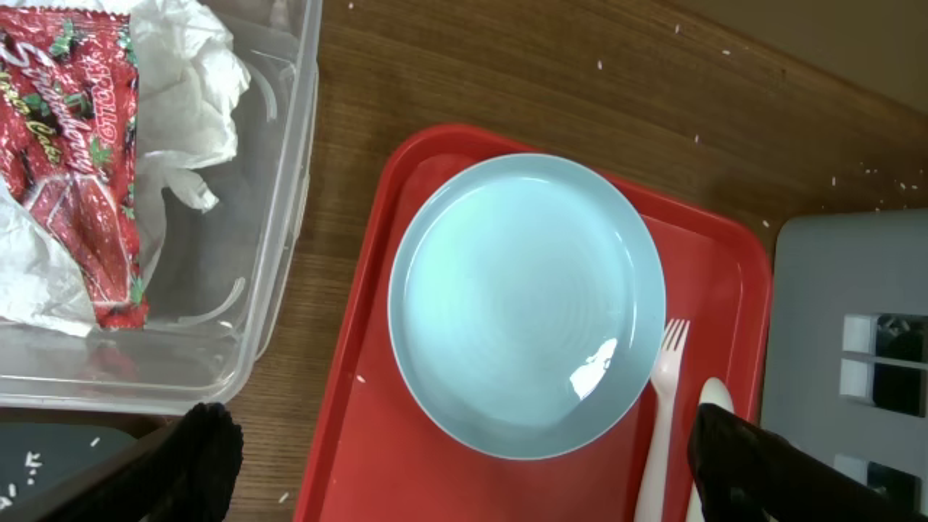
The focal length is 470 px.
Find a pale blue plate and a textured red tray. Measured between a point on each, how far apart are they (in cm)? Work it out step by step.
Pale blue plate: pixel (529, 302), depth ≈ 30.4 cm
Textured red tray: pixel (392, 471), depth ≈ 27.6 cm
Offset across the image ≈ 12.9 cm
Depth offset = 30.4 − 27.6 = 2.8 cm
Straight-line distance = √(offset across the image² + depth offset²) = √(12.9² + 2.8²) = 13.2 cm
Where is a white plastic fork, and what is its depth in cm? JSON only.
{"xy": [664, 374], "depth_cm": 32.7}
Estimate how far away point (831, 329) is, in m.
0.327
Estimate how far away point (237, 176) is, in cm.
25.8
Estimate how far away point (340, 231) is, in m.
0.277
